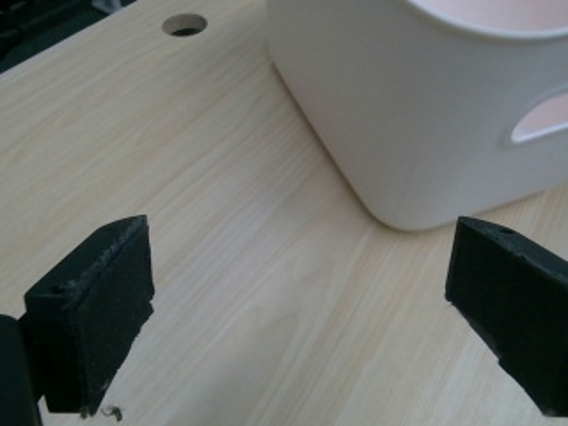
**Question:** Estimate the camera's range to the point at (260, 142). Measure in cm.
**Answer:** Roughly 31 cm from the viewpoint.

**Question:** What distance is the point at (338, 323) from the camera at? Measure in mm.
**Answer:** Looks like 231 mm.

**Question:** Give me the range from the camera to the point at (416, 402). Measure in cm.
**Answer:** Depth: 21 cm.

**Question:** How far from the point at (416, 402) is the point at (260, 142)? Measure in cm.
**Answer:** The distance is about 21 cm.

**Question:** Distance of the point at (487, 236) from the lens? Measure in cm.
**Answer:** Looks like 9 cm.

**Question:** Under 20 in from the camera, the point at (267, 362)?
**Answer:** yes

